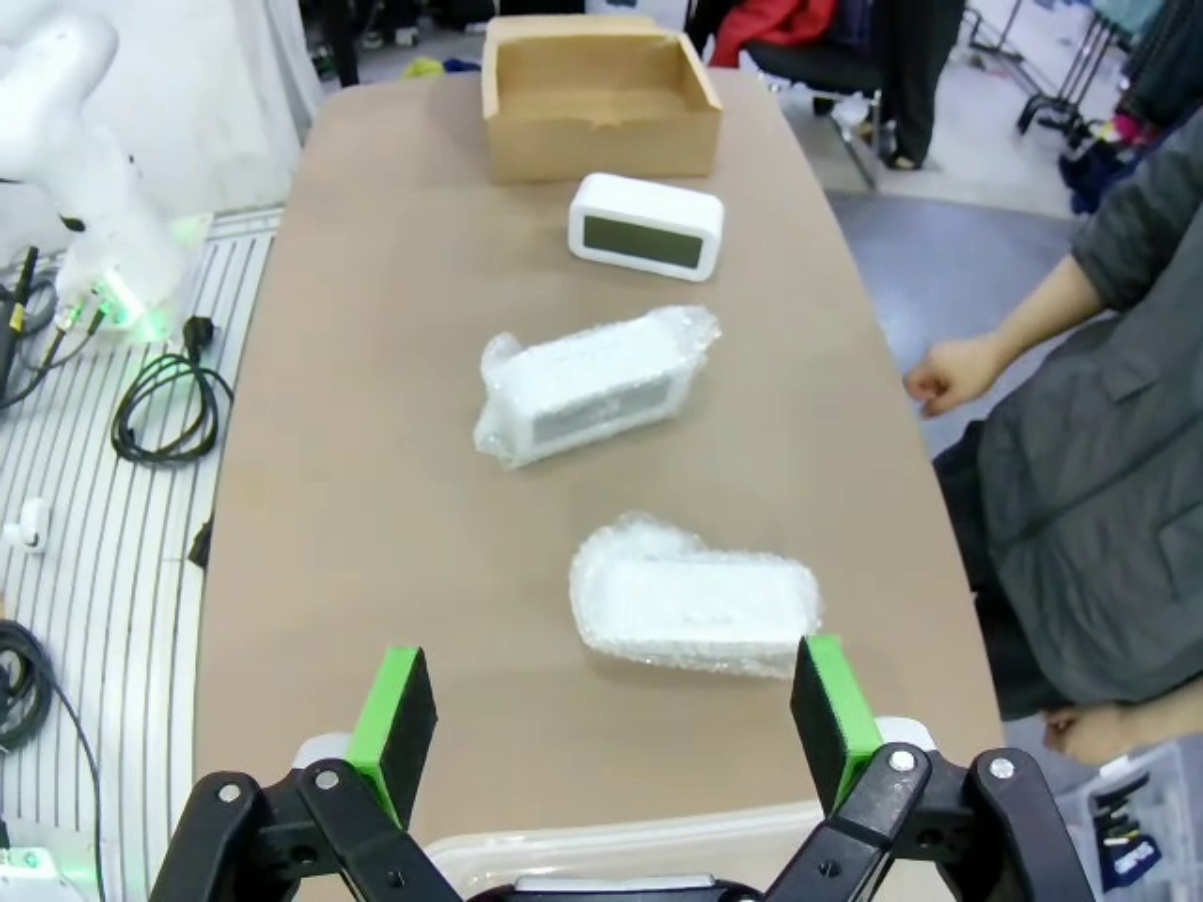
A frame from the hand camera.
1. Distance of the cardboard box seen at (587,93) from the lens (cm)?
Somewhere near 77.1 cm.
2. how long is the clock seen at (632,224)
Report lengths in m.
My estimate is 0.135 m.
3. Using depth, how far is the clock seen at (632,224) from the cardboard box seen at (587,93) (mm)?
322 mm
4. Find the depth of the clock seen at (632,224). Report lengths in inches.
Looks like 22.8 in.
